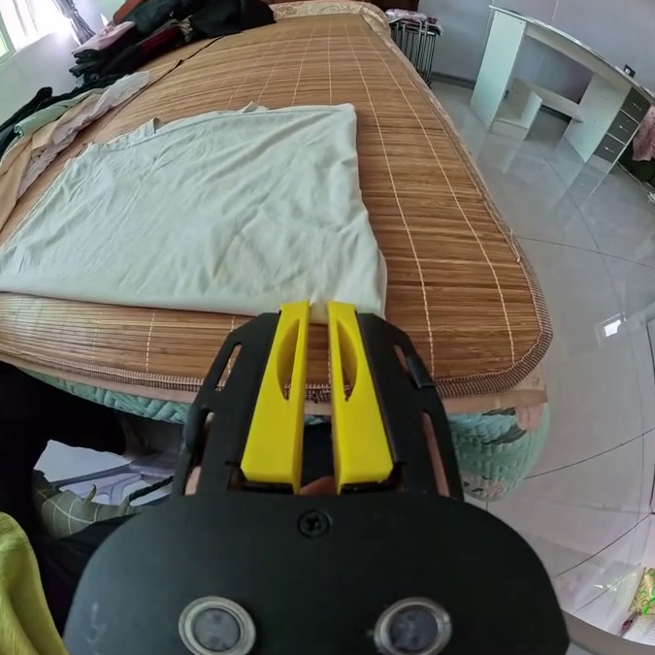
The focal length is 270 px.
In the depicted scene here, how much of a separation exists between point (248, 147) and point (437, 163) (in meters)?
0.255

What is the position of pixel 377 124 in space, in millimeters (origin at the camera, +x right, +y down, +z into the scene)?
(83, -325, 362)

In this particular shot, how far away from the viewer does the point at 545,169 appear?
4.132ft

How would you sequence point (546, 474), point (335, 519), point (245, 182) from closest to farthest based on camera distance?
point (335, 519) → point (245, 182) → point (546, 474)

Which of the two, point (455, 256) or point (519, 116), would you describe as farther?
point (519, 116)

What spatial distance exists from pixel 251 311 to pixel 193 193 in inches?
7.65

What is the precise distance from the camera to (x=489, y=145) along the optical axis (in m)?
1.314

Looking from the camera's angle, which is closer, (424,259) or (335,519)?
(335,519)

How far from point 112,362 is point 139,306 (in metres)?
0.058

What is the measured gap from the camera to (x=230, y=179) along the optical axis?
282 mm

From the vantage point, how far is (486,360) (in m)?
0.197

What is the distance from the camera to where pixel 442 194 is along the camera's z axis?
0.285 meters

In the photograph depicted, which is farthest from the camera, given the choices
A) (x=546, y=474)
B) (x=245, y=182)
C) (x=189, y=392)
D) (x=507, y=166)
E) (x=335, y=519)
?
(x=507, y=166)

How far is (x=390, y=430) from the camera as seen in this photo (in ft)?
0.231

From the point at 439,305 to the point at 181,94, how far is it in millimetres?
807

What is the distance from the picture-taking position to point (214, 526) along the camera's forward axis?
4.4 cm

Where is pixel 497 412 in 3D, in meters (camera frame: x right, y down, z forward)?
(0.156, 0.079, 0.215)

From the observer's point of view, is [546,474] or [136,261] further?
[546,474]

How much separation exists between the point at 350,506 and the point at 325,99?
59.5 centimetres

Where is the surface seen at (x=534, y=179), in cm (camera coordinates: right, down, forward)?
(125.3, -88.0, 121.0)

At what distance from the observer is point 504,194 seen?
3.763 ft

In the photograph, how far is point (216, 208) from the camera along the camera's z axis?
0.259 metres

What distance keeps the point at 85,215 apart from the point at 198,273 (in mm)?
288
